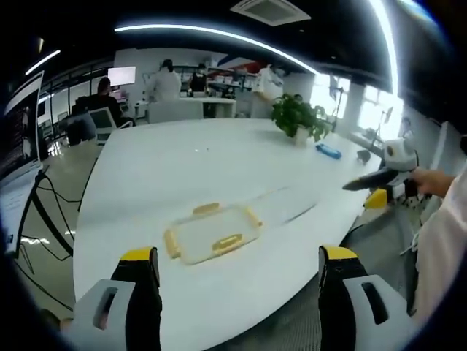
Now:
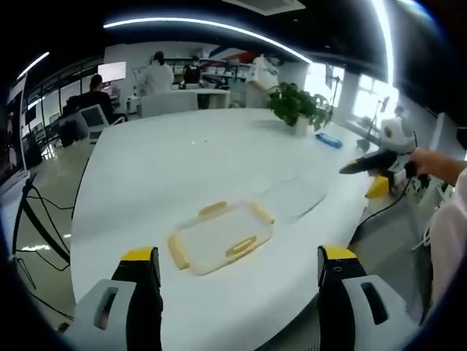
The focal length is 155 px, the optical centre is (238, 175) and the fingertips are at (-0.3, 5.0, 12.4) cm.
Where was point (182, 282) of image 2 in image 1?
[172, 270]
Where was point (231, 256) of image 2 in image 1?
[218, 249]
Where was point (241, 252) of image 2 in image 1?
[227, 248]
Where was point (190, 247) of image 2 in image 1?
[183, 240]
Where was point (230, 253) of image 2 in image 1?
[217, 247]
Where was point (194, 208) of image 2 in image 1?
[190, 206]
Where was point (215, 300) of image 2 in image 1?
[200, 287]
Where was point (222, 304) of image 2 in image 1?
[206, 292]
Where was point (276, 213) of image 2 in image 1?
[264, 217]
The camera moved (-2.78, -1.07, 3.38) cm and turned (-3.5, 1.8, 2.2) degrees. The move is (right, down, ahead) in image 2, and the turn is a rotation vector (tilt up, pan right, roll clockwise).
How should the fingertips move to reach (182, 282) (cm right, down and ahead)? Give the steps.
Same point in image 1: (172, 270)
Lens distortion: too large to triangulate
Estimated depth: about 18.5 cm
Right of the camera: about -8.6 cm
Down from the camera: about 16.4 cm
Offset = (right, down, depth) - fingertips = (-8.6, 16.4, 18.5) - (-0.3, 5.0, 12.4) = (-8.3, 11.4, 6.1) cm
Would closing now pinch that exact spot? no
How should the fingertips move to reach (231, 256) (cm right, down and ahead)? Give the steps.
Same point in image 1: (218, 249)
Lens distortion: small
Corrected for the turn = (218, 249) rotated by (3.5, -1.8, -2.2) degrees = (216, 239)
Parallax in y = 239 - 256 = -17 px
Pixels from centre = 239 - 175 = 64 px
Depth = (focal length * move down - pixels from centre * move ahead) / parallax = (155 * (-1.07) - 64 * 3.38) / (-17) = (-165.85 - 216.32) / (-17) = -382.17 / (-17) = 22.5 cm
Right of the camera: about -1.0 cm
Down from the camera: about 12.9 cm
Offset = (right, down, depth) - fingertips = (-1.0, 12.9, 22.5) - (-0.3, 5.0, 12.4) = (-0.7, 7.9, 10.1) cm
Would closing now pinch that exact spot? no
